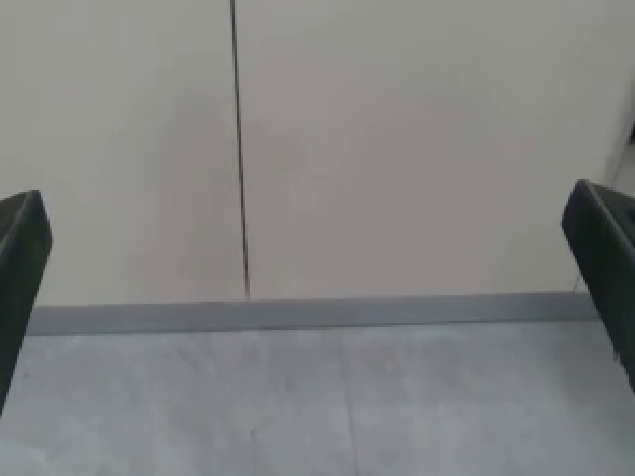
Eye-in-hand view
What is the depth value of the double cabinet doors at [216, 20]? Around 64.8 cm.
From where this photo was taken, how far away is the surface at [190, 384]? The depth is 94.2 cm.
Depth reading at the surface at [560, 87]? The surface at [560, 87] sits about 73.8 cm away.
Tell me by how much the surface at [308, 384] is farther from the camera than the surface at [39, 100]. Around 27.3 cm deeper.
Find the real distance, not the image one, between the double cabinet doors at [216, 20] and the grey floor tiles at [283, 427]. approx 51.7 cm
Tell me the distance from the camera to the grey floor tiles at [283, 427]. Somewhere near 90.4 cm.
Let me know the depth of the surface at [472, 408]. About 93.9 cm from the camera.
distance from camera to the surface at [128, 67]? Somewhere near 66.9 cm.
